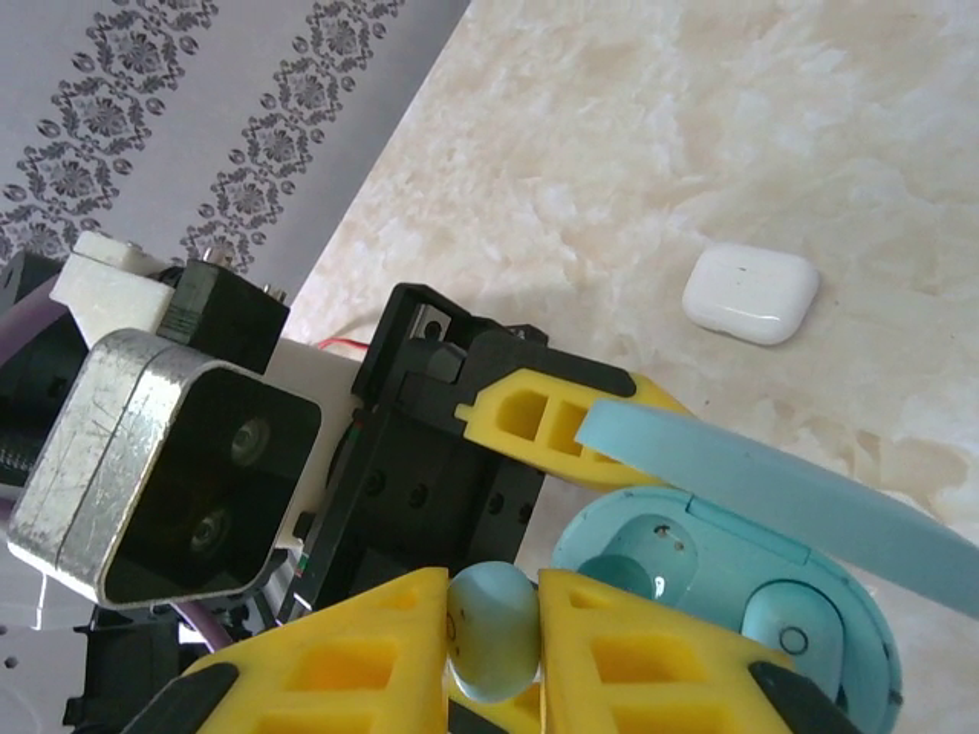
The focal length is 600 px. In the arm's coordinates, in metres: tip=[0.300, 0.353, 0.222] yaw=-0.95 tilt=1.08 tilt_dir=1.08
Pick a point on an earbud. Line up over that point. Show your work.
Earbud: at (493, 629)
Going straight down, the gripper lands at: (493, 600)
Gap right in the image ≈ 0.004 m
Gap up in the image ≈ -0.004 m
Image right, in the arm's axes = (cos(yaw), sin(yaw)) = (cos(-0.95), sin(-0.95)) = (0.582, -0.813)
Image up, in the arm's axes = (-sin(yaw), cos(yaw)) = (0.813, 0.582)
Move = gap right × image right + gap up × image up = 0.004 × (0.582, -0.813) + (-0.004) × (0.813, 0.582) = (-0.001, -0.006) m
Goal = tip + move = (0.300, 0.353) + (-0.001, -0.006) = (0.299, 0.347) m
Length of the move = √((-0.001)² + (-0.006)²) = 0.006 m
Lined up to begin with (within 0.02 m)? 0.006 < 0.02, so yes
